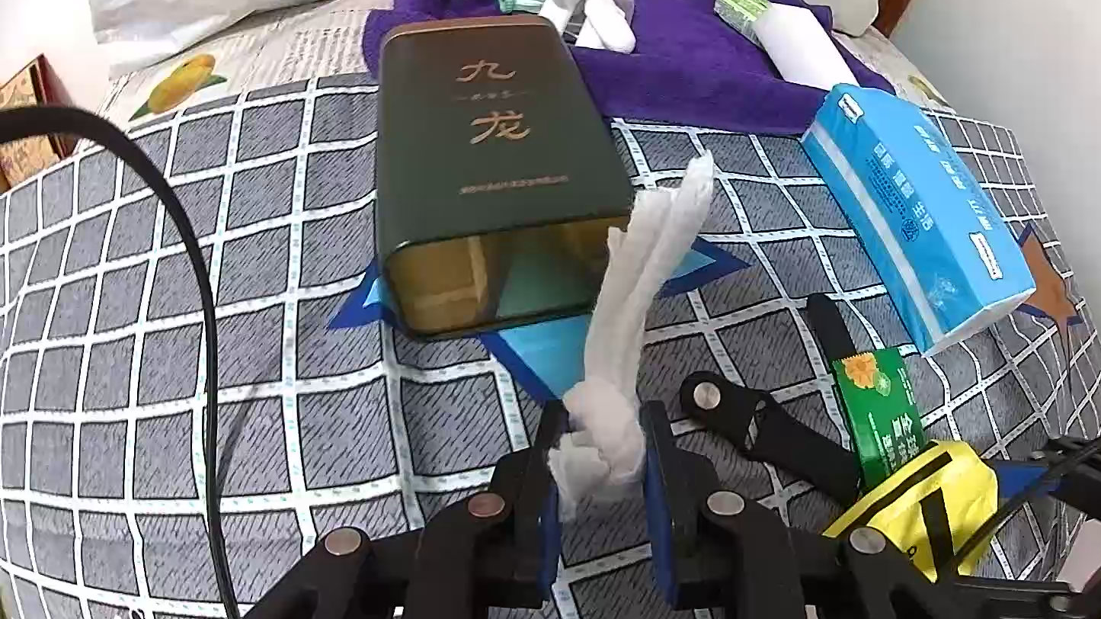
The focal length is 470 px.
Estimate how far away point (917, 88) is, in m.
0.415
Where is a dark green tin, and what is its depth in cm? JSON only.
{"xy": [488, 148], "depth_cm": 13.2}
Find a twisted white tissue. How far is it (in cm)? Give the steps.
Position in the image: (632, 300)
Opposite edges: (585, 501), (665, 188)
Span in pixels = √((665 − 585)² + (501 − 188)²) = 323 px
Real span ≈ 7.6 cm
Distance from the camera = focal length × real span / span in pixels = 470 × 7.6 / 323 = 11.1 cm
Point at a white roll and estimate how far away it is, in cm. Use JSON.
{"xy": [800, 48], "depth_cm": 27.4}
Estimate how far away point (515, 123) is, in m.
0.140
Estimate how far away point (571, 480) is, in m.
0.093
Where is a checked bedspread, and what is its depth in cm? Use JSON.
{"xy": [266, 300], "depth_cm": 15.0}
